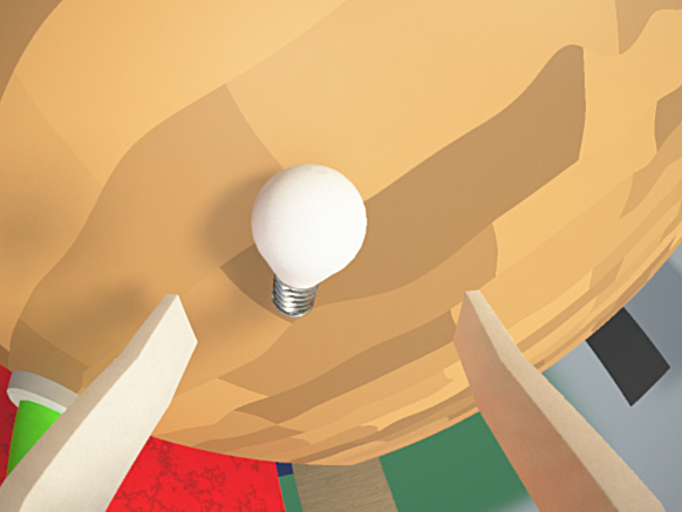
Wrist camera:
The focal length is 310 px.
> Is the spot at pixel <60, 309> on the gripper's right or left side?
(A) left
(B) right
A
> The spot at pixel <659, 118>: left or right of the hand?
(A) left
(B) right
B
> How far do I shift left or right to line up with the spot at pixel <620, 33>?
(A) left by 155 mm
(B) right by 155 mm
B
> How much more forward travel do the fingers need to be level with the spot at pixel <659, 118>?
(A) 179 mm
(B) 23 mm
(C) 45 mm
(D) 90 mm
D
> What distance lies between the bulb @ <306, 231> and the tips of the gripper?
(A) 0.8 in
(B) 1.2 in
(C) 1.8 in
B
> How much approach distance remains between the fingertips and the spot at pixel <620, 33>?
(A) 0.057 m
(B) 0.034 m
A
